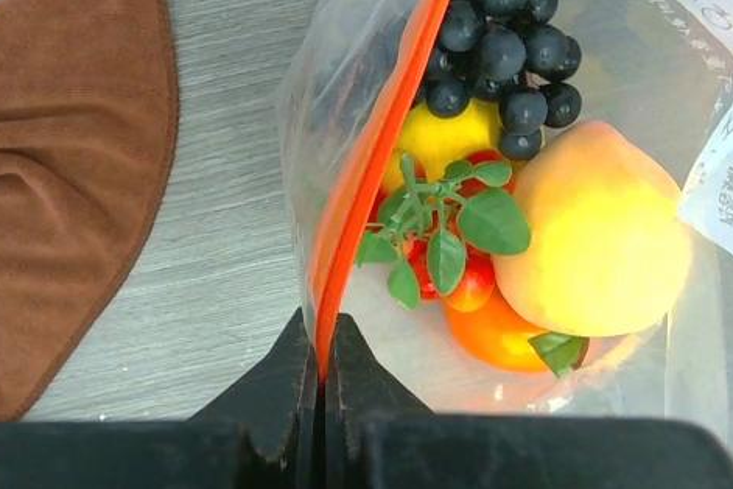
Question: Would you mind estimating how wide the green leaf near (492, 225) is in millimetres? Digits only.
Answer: 24

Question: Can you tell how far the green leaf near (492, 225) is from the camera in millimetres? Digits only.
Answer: 230

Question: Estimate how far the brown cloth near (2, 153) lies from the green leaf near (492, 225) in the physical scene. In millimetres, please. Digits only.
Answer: 250

